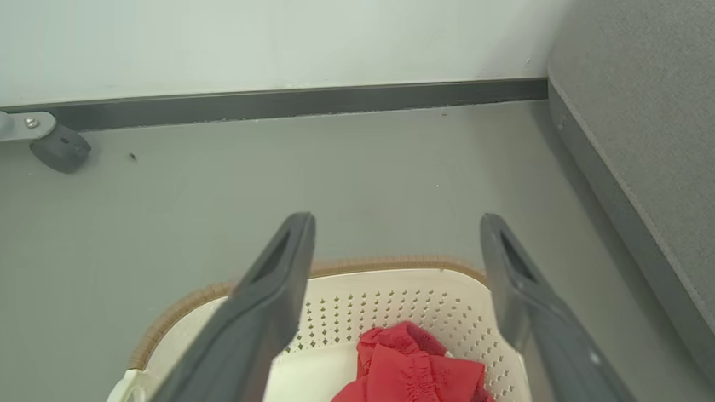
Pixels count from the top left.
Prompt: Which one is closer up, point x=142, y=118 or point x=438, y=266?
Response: point x=438, y=266

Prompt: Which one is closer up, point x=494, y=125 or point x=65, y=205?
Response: point x=65, y=205

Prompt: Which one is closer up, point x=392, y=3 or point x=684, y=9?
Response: point x=684, y=9

